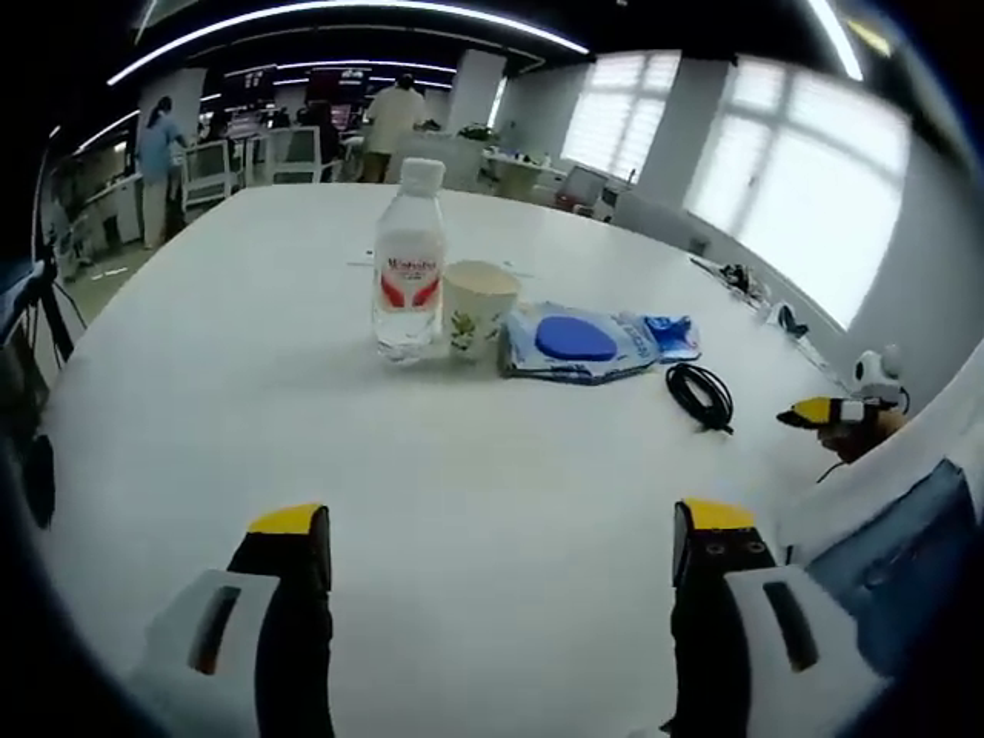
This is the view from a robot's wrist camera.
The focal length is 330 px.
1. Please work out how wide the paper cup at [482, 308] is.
2.3 inches
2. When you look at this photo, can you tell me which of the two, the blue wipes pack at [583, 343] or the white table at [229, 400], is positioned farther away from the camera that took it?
The blue wipes pack
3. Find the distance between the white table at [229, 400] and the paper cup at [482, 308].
9.3 inches
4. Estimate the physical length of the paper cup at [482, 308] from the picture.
3.7 inches
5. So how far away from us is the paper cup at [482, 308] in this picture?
10.6 inches
